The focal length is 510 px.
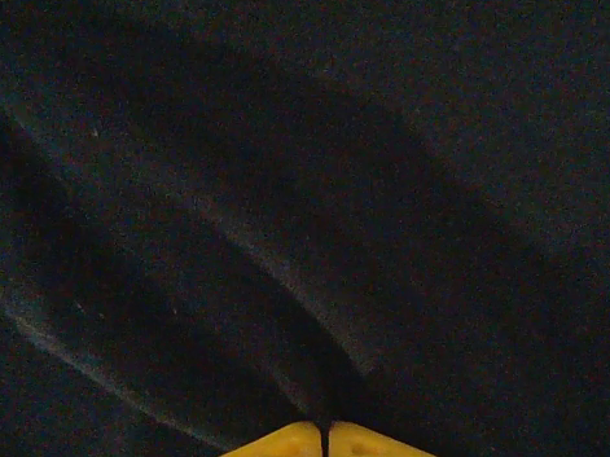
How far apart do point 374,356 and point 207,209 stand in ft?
0.13

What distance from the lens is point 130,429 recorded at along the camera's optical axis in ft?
0.31

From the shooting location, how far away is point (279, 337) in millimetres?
91

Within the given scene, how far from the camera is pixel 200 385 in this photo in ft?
0.30

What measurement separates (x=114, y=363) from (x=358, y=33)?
0.07 meters

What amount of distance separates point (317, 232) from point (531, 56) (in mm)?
45

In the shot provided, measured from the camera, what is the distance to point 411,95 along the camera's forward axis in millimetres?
83

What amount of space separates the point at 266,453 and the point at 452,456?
3.9 cm

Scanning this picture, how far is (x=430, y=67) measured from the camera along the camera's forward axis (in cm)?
8.2

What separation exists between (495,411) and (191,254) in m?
0.06

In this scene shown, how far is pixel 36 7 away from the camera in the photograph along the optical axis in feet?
0.27

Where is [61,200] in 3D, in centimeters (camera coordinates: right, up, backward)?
(-4.1, 0.5, -8.7)

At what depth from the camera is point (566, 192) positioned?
0.09 metres

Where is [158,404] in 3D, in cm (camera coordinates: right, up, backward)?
(-2.6, -3.2, -9.1)

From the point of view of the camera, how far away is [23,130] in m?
0.09

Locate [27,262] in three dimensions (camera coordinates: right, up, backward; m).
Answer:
(-0.047, -0.006, -0.087)

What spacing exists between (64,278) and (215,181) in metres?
0.03

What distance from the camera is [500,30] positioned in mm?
80
